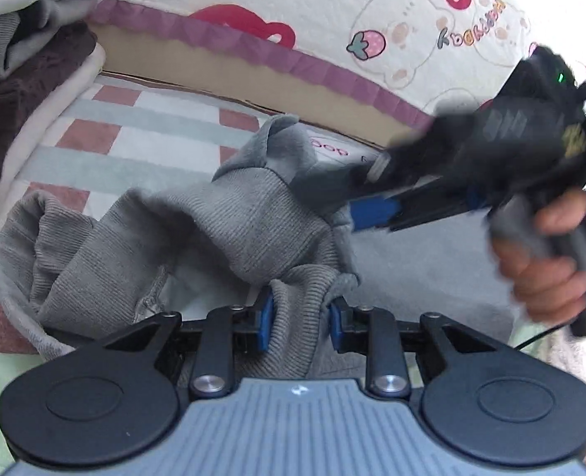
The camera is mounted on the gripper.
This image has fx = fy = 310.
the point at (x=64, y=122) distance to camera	282 mm
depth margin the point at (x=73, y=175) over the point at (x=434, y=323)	152 mm
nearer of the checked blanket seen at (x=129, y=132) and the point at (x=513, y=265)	the point at (x=513, y=265)
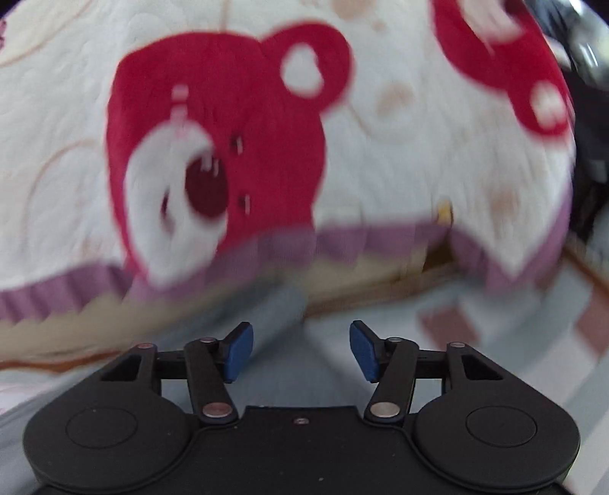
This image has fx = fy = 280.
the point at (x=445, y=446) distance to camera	42 mm
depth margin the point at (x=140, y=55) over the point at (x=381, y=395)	77 mm
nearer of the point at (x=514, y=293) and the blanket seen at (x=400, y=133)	the blanket seen at (x=400, y=133)
